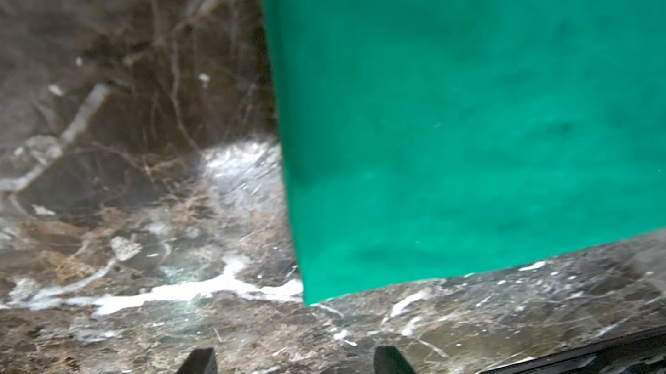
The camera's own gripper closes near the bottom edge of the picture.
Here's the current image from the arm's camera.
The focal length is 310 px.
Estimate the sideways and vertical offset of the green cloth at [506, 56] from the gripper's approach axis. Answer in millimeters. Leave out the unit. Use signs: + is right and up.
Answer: [58, 80]
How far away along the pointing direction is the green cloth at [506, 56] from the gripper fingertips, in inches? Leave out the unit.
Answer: 1.1
